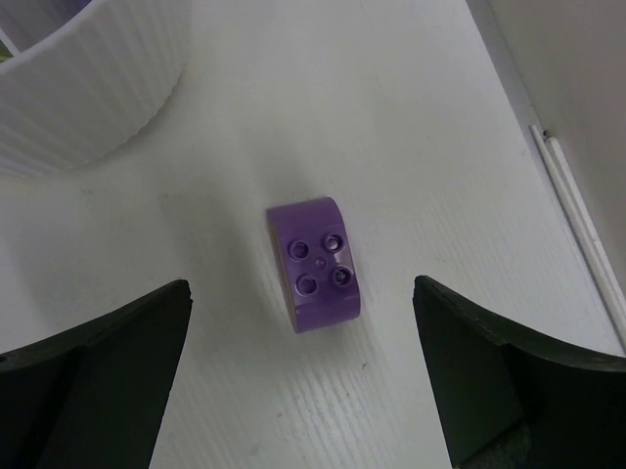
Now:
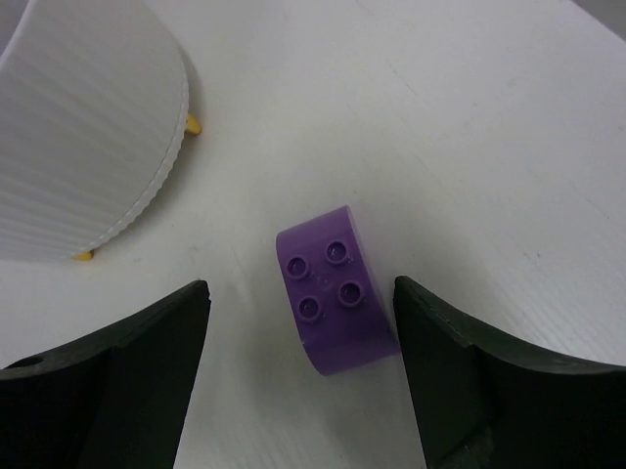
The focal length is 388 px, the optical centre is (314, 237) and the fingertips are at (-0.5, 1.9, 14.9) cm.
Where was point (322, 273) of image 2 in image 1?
[319, 257]
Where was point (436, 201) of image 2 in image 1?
[390, 206]
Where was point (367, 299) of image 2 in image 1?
[353, 281]
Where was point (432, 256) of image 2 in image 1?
[383, 248]
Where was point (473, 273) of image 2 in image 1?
[406, 265]
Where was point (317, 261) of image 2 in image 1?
[316, 247]
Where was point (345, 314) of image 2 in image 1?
[336, 292]
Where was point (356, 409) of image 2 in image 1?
[308, 357]
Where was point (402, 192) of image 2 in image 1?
[367, 192]
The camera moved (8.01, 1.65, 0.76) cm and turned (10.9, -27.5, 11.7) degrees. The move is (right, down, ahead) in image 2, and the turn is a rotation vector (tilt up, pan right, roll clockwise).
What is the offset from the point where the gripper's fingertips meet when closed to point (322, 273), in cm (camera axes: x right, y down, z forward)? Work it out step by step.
Match in image 1: (319, 257)
Lens distortion: small
Without the rotation = (319, 257) rotated by (-10.9, 27.5, -11.7) degrees = (539, 319)
Disparity in x = 539 - 322 = 217 px
Pixels from centre = 539 - 314 = 225 px
Depth = (focal length * move right - pixels from centre * move ahead) / disparity = (388 * 8.01 - 225 * 0.76) / 217 = (3107.88 - 171) / 217 = 2936.88 / 217 = 13.5 cm
Right of the camera = (x - centre x) * depth / focal length = (322 - 314) * 13.5 / 388 = 0.3 cm
Down from the camera = (y - centre y) * depth / focal length = (273 - 237) * 13.5 / 388 = 1.3 cm
Offset = (right, down, depth) - fingertips = (0.3, 1.3, 13.5) - (-0.5, 1.9, 14.9) = (0.8, -0.6, -1.4) cm
Between the fingers? maybe
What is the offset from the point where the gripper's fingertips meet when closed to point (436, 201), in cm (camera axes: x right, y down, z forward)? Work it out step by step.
Match in image 1: (390, 206)
Lens distortion: small
Without the rotation = (390, 206) rotated by (-10.9, 27.5, -11.7) degrees = (620, 241)
Disparity in x = 620 - 436 = 184 px
Pixels from centre = 620 - 314 = 306 px
Depth = (focal length * move right - pixels from centre * move ahead) / disparity = (388 * 8.01 - 306 * 0.76) / 184 = (3107.88 - 232.56) / 184 = 2875.32 / 184 = 15.6 cm
Right of the camera = (x - centre x) * depth / focal length = (436 - 314) * 15.6 / 388 = 4.9 cm
Down from the camera = (y - centre y) * depth / focal length = (201 - 237) * 15.6 / 388 = -1.4 cm
Offset = (right, down, depth) - fingertips = (4.9, -1.4, 15.6) - (-0.5, 1.9, 14.9) = (5.4, -3.3, 0.7) cm
Between the fingers? no
